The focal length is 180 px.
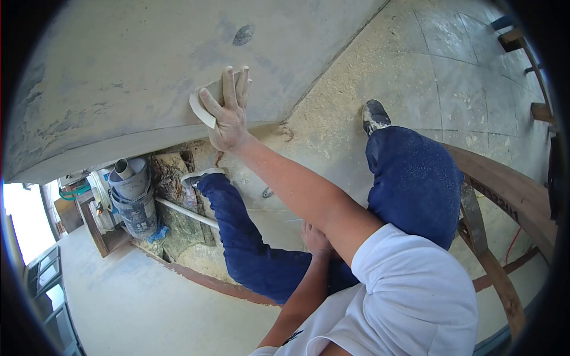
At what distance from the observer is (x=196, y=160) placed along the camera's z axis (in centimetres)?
86.0

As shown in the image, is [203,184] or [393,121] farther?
[203,184]

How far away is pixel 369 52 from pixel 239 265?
0.882m

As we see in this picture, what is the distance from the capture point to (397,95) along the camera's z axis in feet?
1.675

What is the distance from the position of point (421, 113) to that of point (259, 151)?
0.604 m

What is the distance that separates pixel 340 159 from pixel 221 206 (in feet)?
1.642

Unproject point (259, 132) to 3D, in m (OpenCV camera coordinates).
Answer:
(-0.103, -0.186, 0.709)

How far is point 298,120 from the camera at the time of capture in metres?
0.651

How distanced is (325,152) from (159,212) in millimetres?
1208

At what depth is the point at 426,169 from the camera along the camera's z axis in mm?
146

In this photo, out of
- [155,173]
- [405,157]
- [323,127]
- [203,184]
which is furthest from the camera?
[155,173]

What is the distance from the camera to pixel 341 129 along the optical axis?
618 millimetres

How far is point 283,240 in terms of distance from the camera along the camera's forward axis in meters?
0.878

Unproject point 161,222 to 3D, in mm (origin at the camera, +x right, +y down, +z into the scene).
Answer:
(-922, 325, 1106)

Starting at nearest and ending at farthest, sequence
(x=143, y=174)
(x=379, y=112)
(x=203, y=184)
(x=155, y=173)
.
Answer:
(x=379, y=112), (x=203, y=184), (x=143, y=174), (x=155, y=173)

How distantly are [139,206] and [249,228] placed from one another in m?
0.769

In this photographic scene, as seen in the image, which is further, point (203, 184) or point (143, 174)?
point (143, 174)

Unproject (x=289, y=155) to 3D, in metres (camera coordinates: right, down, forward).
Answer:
(0.015, -0.091, 0.705)

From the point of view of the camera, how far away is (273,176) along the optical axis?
1.032 feet

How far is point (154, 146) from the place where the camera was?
0.897m

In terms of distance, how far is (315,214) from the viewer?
0.986 ft

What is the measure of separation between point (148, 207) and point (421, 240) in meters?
1.301

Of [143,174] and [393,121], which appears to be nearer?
[393,121]
